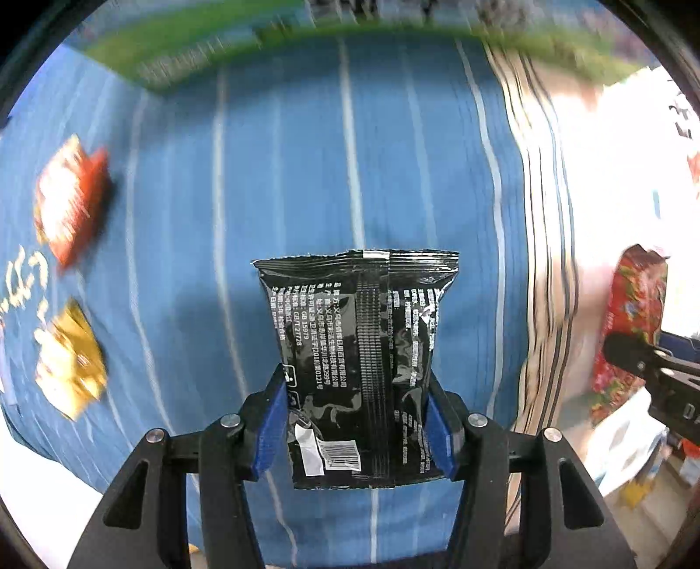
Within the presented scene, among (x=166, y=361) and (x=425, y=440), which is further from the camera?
(x=166, y=361)

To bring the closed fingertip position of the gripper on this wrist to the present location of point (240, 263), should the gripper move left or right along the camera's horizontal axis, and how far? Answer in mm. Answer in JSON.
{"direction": "left", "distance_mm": 49}

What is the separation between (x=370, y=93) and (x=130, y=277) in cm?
15.8

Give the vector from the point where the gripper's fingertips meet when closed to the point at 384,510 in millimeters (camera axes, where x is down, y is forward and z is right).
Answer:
(108, 8, 23)

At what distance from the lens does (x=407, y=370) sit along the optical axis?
3.48 inches

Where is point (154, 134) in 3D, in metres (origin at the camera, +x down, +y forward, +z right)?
(-0.093, 0.101, -0.113)

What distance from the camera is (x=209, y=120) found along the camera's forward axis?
0.102 meters

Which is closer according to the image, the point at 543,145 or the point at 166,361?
the point at 543,145

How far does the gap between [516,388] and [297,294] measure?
123 mm

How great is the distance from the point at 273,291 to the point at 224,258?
0.041 m

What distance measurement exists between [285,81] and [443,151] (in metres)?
0.085

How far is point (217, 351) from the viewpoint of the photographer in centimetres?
11.8

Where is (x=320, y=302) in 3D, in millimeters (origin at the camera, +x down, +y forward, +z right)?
(2, 90, -10)

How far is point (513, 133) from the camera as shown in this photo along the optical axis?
0.326ft

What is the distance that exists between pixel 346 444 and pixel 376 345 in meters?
0.042

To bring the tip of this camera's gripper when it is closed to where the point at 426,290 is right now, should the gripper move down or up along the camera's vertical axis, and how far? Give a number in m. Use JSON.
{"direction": "up", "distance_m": 0.037}

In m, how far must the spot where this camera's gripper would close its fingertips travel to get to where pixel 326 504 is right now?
0.103

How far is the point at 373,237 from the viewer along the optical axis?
4.39 inches

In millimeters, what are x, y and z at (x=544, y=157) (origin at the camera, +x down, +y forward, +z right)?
(-72, 98, 99)

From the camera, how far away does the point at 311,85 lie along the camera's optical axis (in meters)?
0.099

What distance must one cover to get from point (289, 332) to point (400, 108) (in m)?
0.109

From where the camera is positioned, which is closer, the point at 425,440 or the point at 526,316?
the point at 425,440

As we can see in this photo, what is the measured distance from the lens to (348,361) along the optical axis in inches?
3.56

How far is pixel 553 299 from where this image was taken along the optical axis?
11.0cm

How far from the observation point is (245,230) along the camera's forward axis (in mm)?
110
